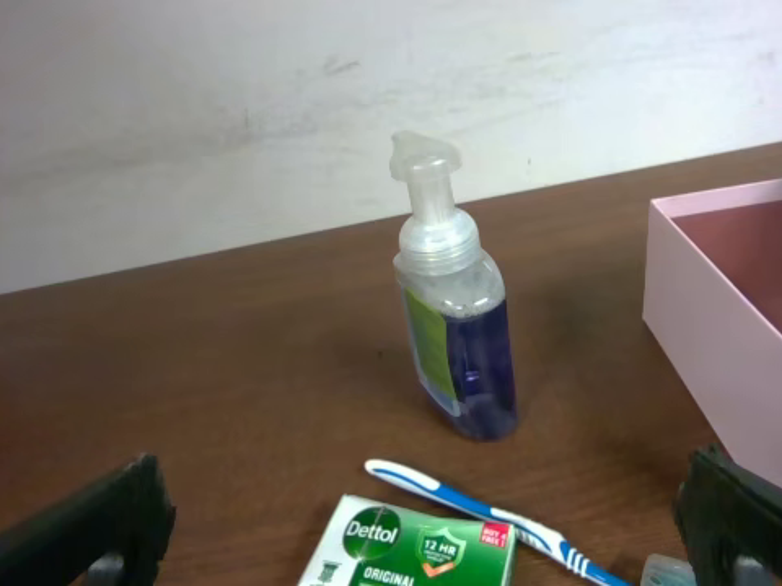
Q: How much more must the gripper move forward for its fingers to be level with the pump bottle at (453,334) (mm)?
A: I'd say 165mm.
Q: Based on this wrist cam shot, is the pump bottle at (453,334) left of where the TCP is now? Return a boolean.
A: false
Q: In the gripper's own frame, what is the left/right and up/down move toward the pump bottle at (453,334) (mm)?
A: It's 13mm to the right and 66mm down.
